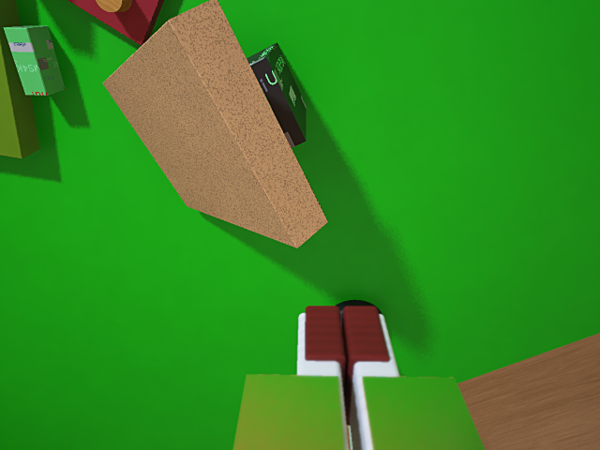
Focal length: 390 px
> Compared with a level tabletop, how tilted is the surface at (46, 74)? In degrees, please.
89
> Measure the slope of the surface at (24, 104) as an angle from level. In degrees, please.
90
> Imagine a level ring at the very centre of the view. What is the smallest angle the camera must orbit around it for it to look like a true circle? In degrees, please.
30
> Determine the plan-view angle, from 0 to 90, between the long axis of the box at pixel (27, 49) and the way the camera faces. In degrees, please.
1
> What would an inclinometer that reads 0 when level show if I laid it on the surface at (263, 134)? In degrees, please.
39
